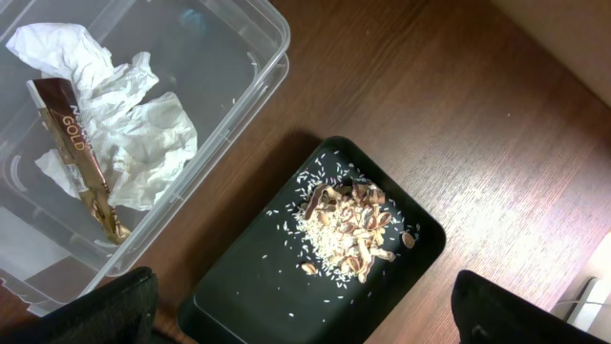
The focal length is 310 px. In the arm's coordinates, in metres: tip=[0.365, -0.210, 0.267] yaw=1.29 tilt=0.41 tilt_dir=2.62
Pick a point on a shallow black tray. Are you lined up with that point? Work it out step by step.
Shallow black tray: at (241, 304)
Where the gripper would land: (279, 193)
Gap right in the picture ≈ -0.046 m
Gap up in the picture ≈ -0.133 m
Picture right, in the arm's axes = (cos(yaw), sin(yaw)) = (cos(1.29), sin(1.29)) = (0.277, 0.961)
Picture up, in the arm's axes = (-sin(yaw), cos(yaw)) = (-0.961, 0.277)
Move = gap right · picture right + gap up · picture up = -0.046 · (0.277, 0.961) + (-0.133) · (-0.961, 0.277) = (0.115, -0.081) m
New position = tip + move = (0.365, -0.210) + (0.115, -0.081) = (0.480, -0.291) m
Distance to move = √(0.115² + (-0.081)²) = 0.141 m
Lined up (within 0.02 m)? 0.141 ≥ 0.02, so no
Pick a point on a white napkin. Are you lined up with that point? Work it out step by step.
White napkin: at (143, 135)
Where the gripper would land: (279, 193)
Gap right in the picture ≈ -0.144 m
Gap up in the picture ≈ 0.064 m
Picture right, in the arm's axes = (cos(yaw), sin(yaw)) = (cos(1.29), sin(1.29)) = (0.277, 0.961)
Picture up, in the arm's axes = (-sin(yaw), cos(yaw)) = (-0.961, 0.277)
Move = gap right · picture right + gap up · picture up = -0.144 · (0.277, 0.961) + 0.064 · (-0.961, 0.277) = (-0.101, -0.121) m
New position = tip + move = (0.365, -0.210) + (-0.101, -0.121) = (0.264, -0.331) m
Distance to move = √((-0.101)² + (-0.121)²) = 0.158 m
Lined up (within 0.02 m)? 0.158 ≥ 0.02, so no
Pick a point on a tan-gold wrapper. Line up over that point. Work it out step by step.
Tan-gold wrapper: at (52, 91)
Where the gripper would land: (279, 193)
Gap right in the picture ≈ -0.207 m
Gap up in the picture ≈ 0.098 m
Picture right, in the arm's axes = (cos(yaw), sin(yaw)) = (cos(1.29), sin(1.29)) = (0.277, 0.961)
Picture up, in the arm's axes = (-sin(yaw), cos(yaw)) = (-0.961, 0.277)
Move = gap right · picture right + gap up · picture up = -0.207 · (0.277, 0.961) + 0.098 · (-0.961, 0.277) = (-0.152, -0.172) m
New position = tip + move = (0.365, -0.210) + (-0.152, -0.172) = (0.213, -0.382) m
Distance to move = √((-0.152)² + (-0.172)²) = 0.230 m
Lined up before the move (within 0.02 m)? 0.230 ≥ 0.02, so no
